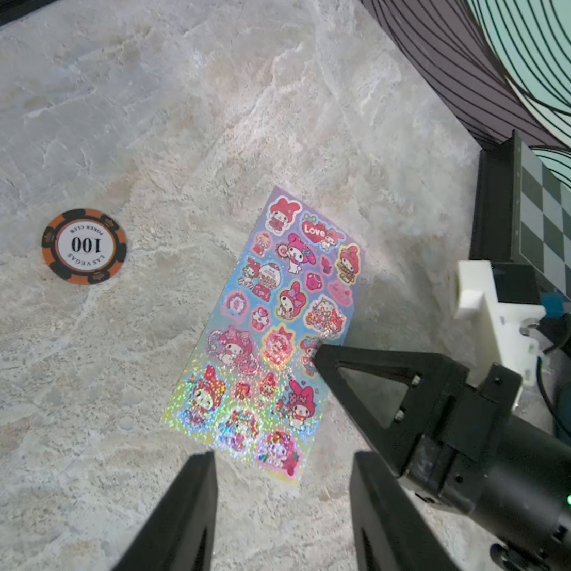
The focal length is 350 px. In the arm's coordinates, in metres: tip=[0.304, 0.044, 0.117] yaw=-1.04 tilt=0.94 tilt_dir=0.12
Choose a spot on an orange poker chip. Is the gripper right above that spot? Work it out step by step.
Orange poker chip: at (84, 246)
Going straight down, the gripper lands at: (183, 439)
Gap right in the image ≈ -0.066 m
Gap up in the image ≈ 0.095 m
Image right, in the arm's axes = (cos(yaw), sin(yaw)) = (cos(-1.04), sin(-1.04)) = (0.506, -0.862)
Image up, in the arm's axes = (-sin(yaw), cos(yaw)) = (0.862, 0.506)
Move = gap right × image right + gap up × image up = -0.066 × (0.506, -0.862) + 0.095 × (0.862, 0.506) = (0.048, 0.105) m
Goal = tip + move = (0.304, 0.044) + (0.048, 0.105) = (0.352, 0.149) m
Length of the move = √(0.048² + 0.105²) = 0.115 m
Lined up (within 0.02 m)? 0.115 ≥ 0.02, so no
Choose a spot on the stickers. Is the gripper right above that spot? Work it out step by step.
Stickers: at (272, 329)
Going straight down, the gripper lands at: (183, 439)
Gap right in the image ≈ 0.053 m
Gap up in the image ≈ 0.061 m
Image right, in the arm's axes = (cos(yaw), sin(yaw)) = (cos(-1.04), sin(-1.04)) = (0.506, -0.862)
Image up, in the arm's axes = (-sin(yaw), cos(yaw)) = (0.862, 0.506)
Move = gap right × image right + gap up × image up = 0.053 × (0.506, -0.862) + 0.061 × (0.862, 0.506) = (0.079, -0.015) m
Goal = tip + move = (0.304, 0.044) + (0.079, -0.015) = (0.383, 0.029) m
Length of the move = √(0.079² + (-0.015)²) = 0.080 m
Lined up (within 0.02 m)? 0.080 ≥ 0.02, so no
